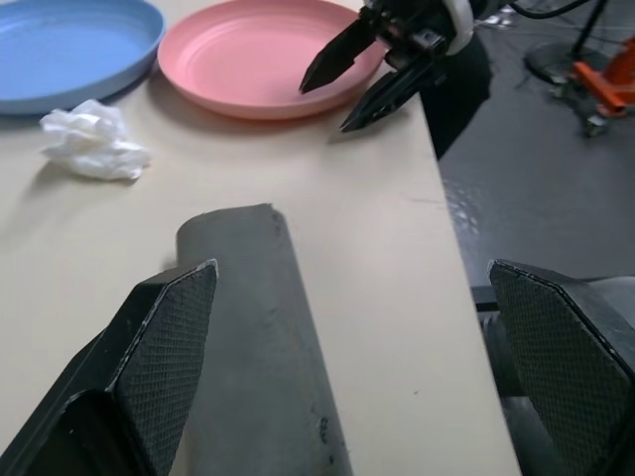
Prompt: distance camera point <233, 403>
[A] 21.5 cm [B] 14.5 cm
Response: B

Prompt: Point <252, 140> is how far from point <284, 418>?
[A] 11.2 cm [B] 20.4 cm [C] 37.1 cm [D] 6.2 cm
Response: B

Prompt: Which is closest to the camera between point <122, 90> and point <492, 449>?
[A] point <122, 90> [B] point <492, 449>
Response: B

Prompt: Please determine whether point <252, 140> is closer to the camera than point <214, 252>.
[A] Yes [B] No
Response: B

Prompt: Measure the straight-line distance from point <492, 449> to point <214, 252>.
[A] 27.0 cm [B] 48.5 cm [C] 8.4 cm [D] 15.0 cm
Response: D

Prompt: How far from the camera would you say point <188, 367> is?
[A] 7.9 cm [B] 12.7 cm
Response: A

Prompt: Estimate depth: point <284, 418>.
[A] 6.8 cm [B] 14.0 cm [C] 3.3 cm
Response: B

